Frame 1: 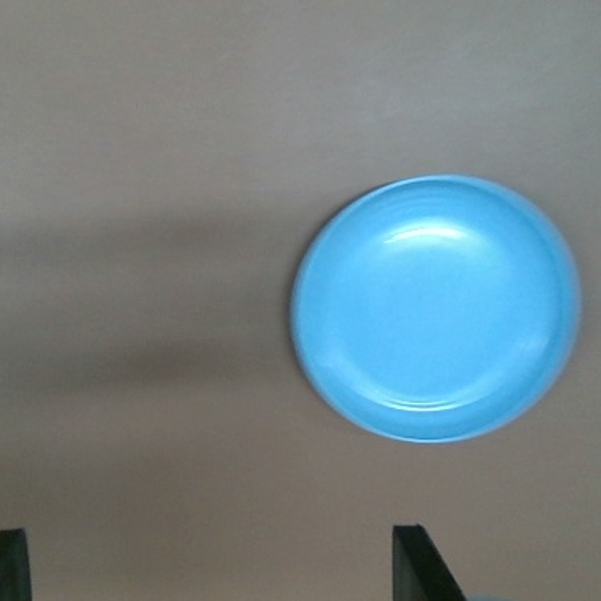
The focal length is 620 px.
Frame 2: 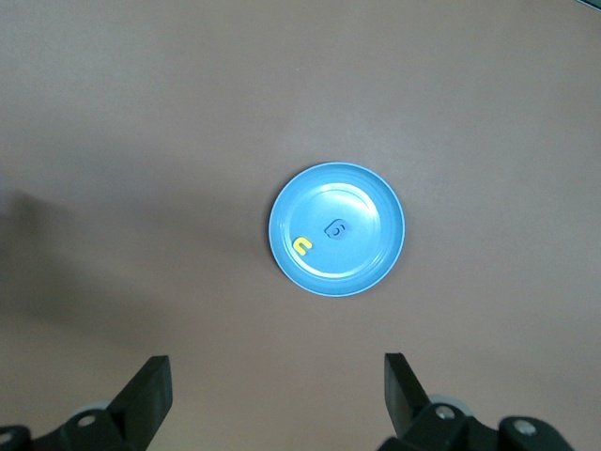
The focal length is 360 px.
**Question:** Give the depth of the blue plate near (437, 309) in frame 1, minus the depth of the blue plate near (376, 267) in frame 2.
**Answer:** -3.3 inches.

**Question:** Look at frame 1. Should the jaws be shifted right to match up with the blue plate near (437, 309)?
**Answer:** Yep.

